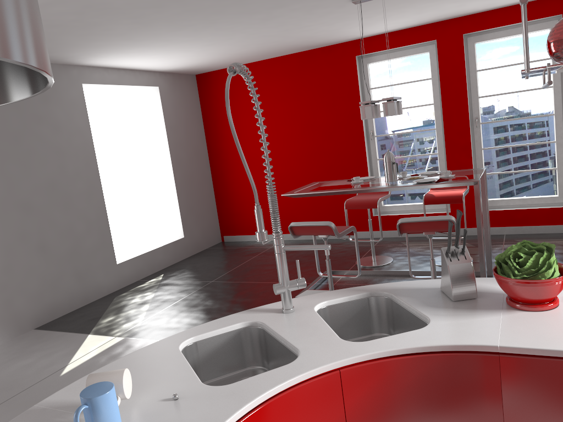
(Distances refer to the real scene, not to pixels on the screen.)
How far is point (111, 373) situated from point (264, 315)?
675 mm

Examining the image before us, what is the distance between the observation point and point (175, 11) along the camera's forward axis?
3.83 meters

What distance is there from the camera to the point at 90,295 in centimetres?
542

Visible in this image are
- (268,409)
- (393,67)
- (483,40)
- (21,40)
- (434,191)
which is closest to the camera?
(21,40)

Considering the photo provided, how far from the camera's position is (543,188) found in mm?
5728

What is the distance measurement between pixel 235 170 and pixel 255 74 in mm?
1437

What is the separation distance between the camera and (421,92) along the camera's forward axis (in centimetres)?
611

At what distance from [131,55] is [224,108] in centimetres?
214

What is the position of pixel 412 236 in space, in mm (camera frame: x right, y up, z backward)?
(1714, -327, -6374)

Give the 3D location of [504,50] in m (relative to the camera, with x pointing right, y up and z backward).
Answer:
(2.57, 1.85, -5.62)

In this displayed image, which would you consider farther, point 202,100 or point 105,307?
point 202,100

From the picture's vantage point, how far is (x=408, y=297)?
6.03 feet

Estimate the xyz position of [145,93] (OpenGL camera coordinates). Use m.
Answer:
(-1.87, 1.62, -6.72)

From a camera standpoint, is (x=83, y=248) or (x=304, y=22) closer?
(x=304, y=22)

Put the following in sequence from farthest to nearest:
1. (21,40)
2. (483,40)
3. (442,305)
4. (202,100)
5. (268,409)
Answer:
(202,100), (483,40), (442,305), (268,409), (21,40)

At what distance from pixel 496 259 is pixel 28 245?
4.47 metres

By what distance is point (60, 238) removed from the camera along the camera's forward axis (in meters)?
5.10

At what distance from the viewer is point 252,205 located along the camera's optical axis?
7.37 metres

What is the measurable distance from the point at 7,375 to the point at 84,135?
269cm

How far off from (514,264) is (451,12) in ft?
15.0

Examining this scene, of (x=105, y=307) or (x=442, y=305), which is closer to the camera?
(x=442, y=305)

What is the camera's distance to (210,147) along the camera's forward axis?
24.6ft

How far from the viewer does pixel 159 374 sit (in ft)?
4.87
